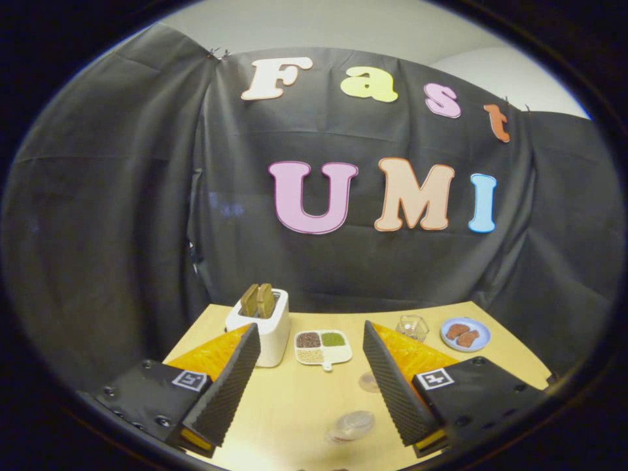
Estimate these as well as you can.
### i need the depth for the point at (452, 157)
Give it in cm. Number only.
71.4

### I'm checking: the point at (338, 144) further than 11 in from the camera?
yes

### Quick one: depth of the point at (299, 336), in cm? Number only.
55.8

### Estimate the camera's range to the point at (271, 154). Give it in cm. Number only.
73.2

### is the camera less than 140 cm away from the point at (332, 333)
yes

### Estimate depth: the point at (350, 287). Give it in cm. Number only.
83.7

